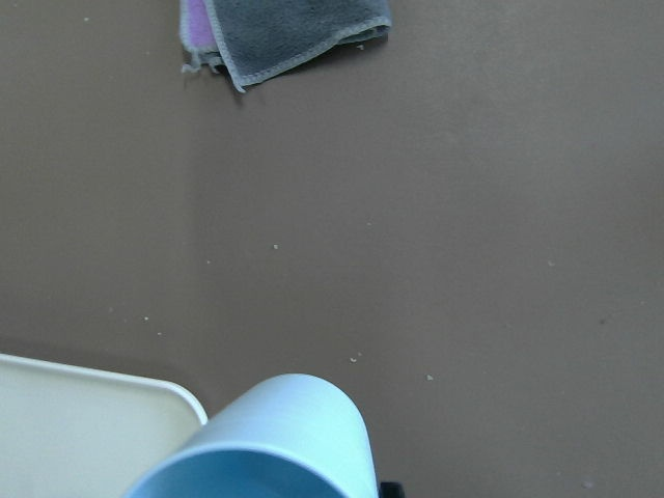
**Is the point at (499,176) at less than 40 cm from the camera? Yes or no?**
yes

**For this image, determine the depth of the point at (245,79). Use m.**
0.303 m

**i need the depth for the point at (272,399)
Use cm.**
15.6 cm

